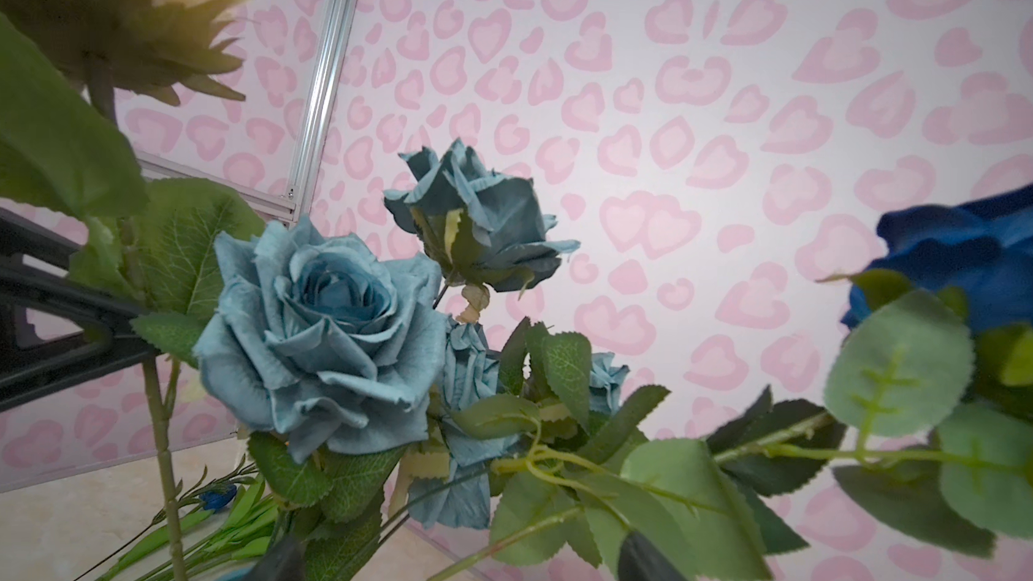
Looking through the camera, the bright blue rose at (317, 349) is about 5 inches away.
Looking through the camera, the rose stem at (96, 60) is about 6 inches away.
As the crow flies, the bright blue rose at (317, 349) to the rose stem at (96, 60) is 5 inches.
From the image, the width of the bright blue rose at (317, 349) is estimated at 3 inches.
